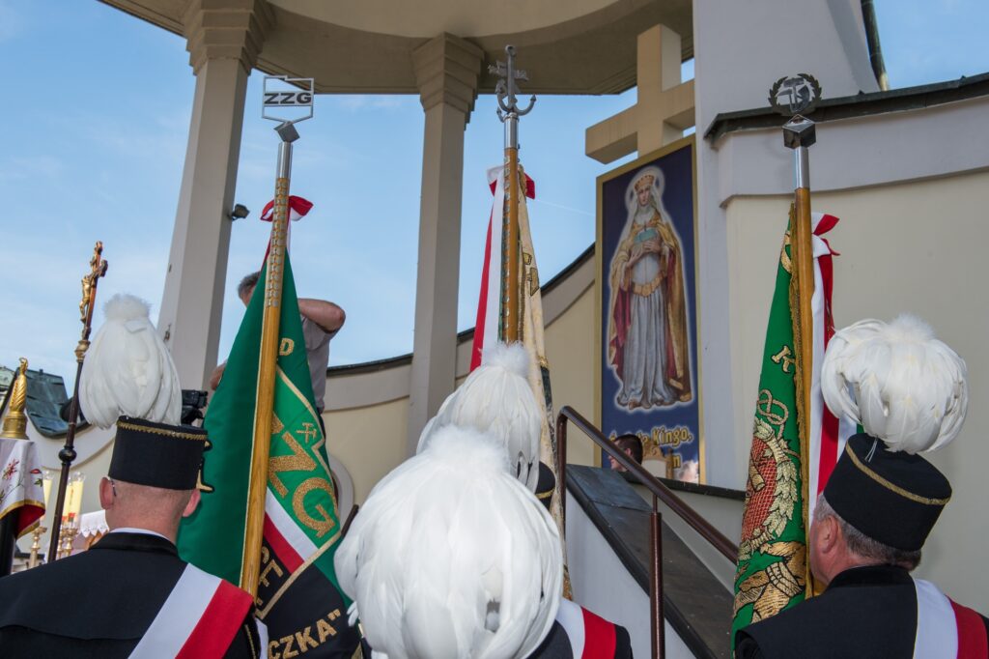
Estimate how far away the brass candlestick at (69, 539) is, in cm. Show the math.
Opposite edges: (71, 524), (65, 557)
Real size ≈ 22.9 cm
Size in pixels = sqrt((71 - 65)^2 + (557 - 524)^2) = 34 px
Focal length ≈ 970 px
Distance from the camera = focal length * real size / size in pixels = 970 * 22.9 / 34 = 653.3 cm
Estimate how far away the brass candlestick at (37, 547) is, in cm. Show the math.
Opposite edges: (39, 525), (35, 566)
Real size ≈ 26.8 cm
Size in pixels = sqrt((39 - 35)^2 + (566 - 525)^2) = 41 px
Distance from the camera = focal length * real size / size in pixels = 970 * 26.8 / 41 = 634.0 cm
